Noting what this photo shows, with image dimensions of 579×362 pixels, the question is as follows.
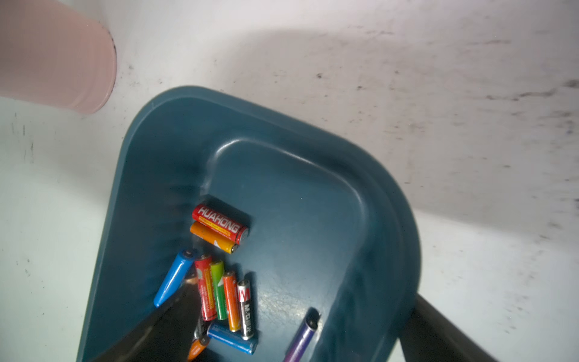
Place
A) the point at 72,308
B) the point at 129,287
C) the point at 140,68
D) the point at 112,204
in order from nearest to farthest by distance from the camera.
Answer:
1. the point at 112,204
2. the point at 129,287
3. the point at 140,68
4. the point at 72,308

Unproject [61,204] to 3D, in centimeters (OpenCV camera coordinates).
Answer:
(-26.6, 2.6, 23.7)

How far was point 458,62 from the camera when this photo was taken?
0.125 meters

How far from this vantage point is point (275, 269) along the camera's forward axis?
16.1 cm

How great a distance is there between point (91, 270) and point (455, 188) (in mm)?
355

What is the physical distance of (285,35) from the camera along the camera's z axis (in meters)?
0.153

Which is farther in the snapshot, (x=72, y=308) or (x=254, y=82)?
(x=72, y=308)

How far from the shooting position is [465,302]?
12.9 cm

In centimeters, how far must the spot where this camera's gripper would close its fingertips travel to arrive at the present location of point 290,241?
6.1

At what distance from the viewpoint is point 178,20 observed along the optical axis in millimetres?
179

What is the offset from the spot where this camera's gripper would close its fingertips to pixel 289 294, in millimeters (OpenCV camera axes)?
(-1, 33, 65)

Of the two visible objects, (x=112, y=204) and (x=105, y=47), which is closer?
(x=112, y=204)

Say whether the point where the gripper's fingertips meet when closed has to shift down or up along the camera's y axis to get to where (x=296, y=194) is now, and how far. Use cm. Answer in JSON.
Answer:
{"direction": "up", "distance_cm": 4.1}

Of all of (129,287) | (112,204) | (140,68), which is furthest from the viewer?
(140,68)

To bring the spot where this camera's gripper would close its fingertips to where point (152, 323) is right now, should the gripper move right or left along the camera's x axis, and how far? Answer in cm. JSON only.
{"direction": "left", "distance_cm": 4.9}

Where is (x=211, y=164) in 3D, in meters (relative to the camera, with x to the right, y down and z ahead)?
(-0.064, -0.013, 0.168)

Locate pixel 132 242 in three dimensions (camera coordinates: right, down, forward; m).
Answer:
(-0.113, 0.042, 0.146)

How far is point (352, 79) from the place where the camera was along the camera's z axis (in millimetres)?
142

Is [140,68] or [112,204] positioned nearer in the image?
[112,204]

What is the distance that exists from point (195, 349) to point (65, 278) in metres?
0.199

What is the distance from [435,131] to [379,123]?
34mm

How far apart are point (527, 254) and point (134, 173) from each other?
244 millimetres

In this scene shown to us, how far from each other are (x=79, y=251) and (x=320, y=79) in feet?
1.029

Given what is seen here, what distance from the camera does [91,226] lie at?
22.5 centimetres

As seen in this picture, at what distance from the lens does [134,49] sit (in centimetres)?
19.5

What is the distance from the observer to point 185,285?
0.586ft

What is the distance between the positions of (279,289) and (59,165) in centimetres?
28.5
